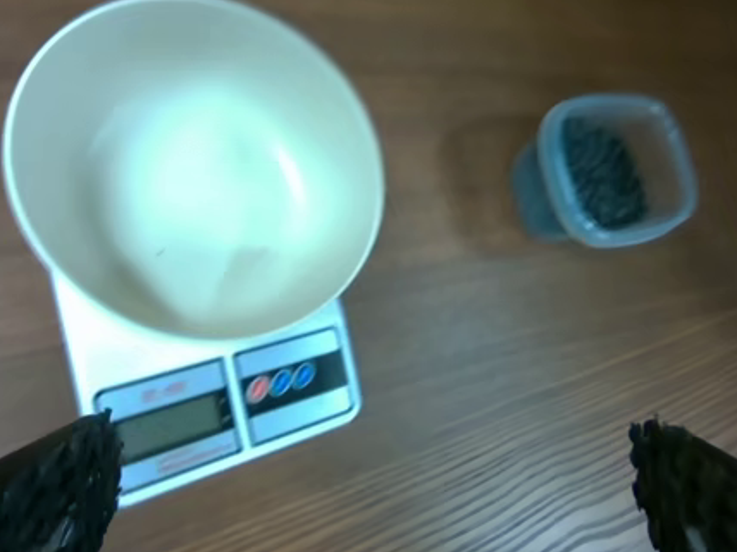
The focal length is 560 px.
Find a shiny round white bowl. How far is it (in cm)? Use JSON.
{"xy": [185, 167], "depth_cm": 30.9}
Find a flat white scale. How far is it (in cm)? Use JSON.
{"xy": [295, 379], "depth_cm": 33.5}
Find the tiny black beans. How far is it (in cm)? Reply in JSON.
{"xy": [600, 174], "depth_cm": 44.7}
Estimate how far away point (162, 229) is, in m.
0.30
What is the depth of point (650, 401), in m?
0.51
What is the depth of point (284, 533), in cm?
33.4
